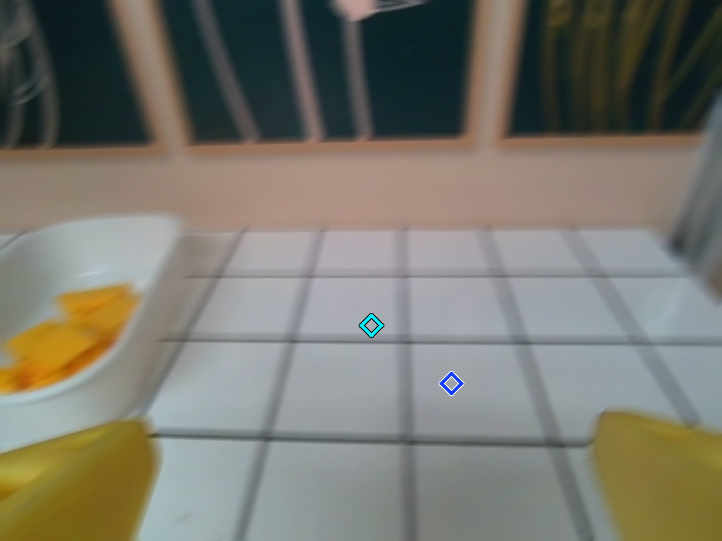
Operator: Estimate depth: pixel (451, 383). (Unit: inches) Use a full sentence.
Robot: The camera depth at pixel (451, 383) is 13.7in.
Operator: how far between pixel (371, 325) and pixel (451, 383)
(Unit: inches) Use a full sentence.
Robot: From pixel (371, 325) to pixel (451, 383) it is 3.6in.
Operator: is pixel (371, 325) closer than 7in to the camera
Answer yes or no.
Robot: no
